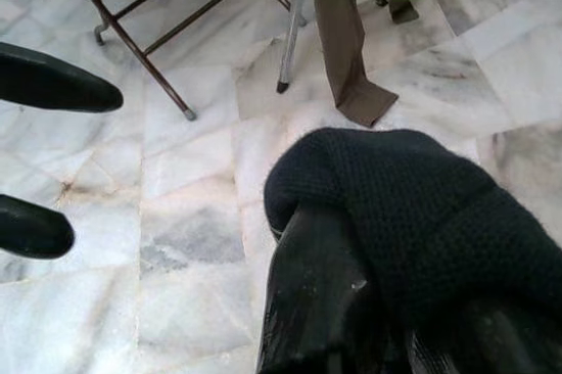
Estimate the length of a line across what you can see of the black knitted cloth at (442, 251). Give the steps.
Real size ≈ 2.7 cm
Opposite edges: (394, 319), (493, 181)
Apparent size = √((493 − 394)² + (319 − 181)²) = 170 px
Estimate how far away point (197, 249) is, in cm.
92.6
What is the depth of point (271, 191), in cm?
7.9
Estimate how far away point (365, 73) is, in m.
1.087
